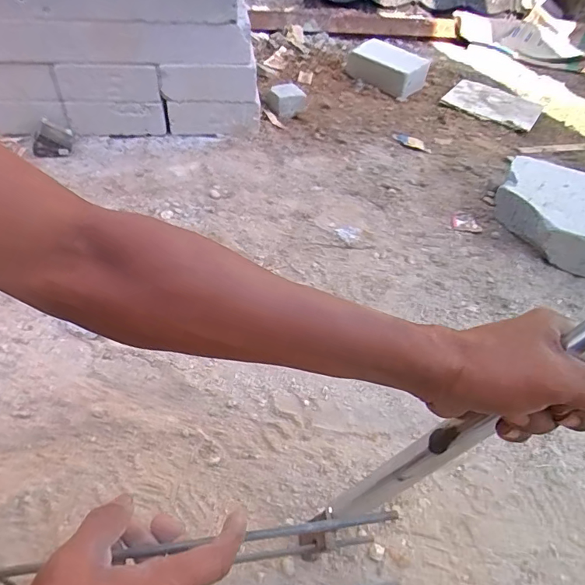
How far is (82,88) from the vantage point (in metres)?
0.871

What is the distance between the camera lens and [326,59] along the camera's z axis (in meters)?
1.221

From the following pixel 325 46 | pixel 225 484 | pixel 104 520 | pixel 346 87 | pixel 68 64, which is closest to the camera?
pixel 104 520

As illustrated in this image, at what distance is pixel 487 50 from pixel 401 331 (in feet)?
4.709

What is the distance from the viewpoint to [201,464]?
0.498 m

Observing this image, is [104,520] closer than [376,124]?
Yes

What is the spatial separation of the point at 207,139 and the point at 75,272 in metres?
0.733

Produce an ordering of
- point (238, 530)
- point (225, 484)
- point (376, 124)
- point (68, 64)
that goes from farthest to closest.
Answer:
point (376, 124) > point (68, 64) > point (225, 484) > point (238, 530)

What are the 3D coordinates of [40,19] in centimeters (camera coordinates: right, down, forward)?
(-43.0, -46.7, 77.0)

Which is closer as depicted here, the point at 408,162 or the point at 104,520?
the point at 104,520

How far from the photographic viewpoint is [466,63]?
1419 mm

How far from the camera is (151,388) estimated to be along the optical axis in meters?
0.553

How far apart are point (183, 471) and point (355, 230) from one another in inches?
18.41

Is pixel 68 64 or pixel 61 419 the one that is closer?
pixel 61 419

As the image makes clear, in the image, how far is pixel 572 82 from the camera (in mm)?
1251

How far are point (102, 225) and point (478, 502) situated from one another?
1.565 ft

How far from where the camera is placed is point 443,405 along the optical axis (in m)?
0.295

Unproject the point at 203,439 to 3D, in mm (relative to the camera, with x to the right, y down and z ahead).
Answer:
(-102, 169, 516)

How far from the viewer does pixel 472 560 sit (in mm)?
460

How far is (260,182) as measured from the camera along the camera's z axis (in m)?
0.860

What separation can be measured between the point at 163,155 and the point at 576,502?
872 mm

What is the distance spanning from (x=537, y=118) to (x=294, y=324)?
1.101 metres

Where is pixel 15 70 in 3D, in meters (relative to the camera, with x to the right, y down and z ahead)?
(-0.517, -0.414, 0.841)
